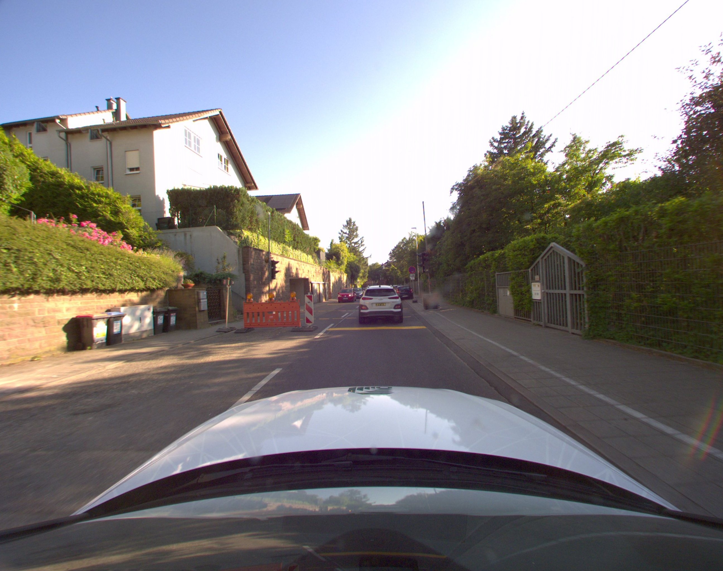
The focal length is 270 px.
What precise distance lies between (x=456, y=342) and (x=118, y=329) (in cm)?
962

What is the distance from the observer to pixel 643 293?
5.54 meters

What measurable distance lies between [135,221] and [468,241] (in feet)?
55.9

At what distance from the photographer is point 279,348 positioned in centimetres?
691

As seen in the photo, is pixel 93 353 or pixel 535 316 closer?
pixel 93 353

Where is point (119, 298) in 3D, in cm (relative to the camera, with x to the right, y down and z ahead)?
(-786, 46, 859)

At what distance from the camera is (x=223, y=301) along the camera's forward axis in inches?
493

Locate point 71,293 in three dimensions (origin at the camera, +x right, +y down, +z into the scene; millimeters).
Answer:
(-7905, 256, 7238)

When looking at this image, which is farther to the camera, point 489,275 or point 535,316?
point 489,275

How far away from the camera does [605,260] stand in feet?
20.0

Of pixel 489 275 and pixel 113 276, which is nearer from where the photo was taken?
pixel 113 276

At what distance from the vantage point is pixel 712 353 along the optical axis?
4.09 m

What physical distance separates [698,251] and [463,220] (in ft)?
39.7

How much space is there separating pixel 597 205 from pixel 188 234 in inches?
778

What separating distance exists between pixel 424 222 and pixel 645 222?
1041 centimetres

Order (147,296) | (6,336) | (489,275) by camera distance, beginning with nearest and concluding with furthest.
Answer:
(6,336), (147,296), (489,275)

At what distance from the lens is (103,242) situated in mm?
9756

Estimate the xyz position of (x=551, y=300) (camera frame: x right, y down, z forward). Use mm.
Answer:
(5193, 453, 7617)

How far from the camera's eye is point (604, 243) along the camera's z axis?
590 cm

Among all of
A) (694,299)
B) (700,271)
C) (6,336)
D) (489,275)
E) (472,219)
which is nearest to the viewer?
(700,271)

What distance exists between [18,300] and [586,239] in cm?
1318

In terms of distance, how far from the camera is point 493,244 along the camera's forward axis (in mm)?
14723

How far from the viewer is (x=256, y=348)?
23.0 ft
